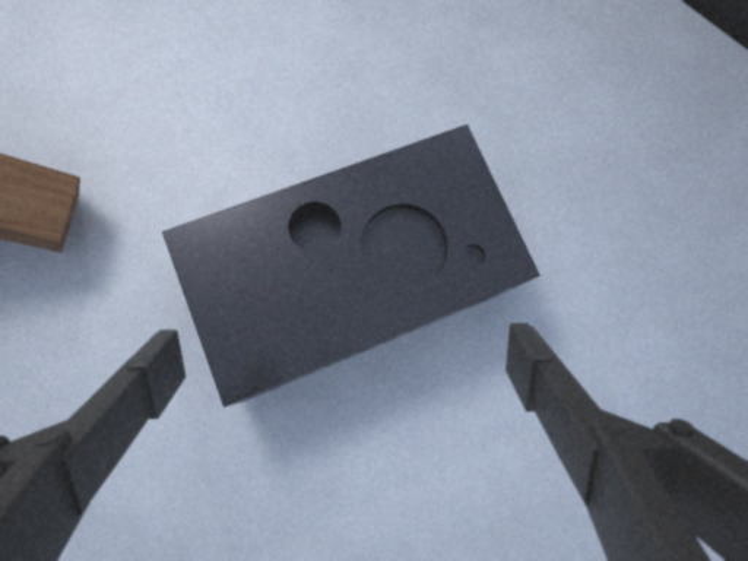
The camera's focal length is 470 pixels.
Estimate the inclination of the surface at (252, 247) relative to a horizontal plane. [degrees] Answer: 0 degrees
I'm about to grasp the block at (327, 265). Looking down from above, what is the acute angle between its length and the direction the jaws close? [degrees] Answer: 22 degrees
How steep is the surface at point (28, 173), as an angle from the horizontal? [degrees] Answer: 28 degrees
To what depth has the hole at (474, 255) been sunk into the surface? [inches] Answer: 0.2 inches
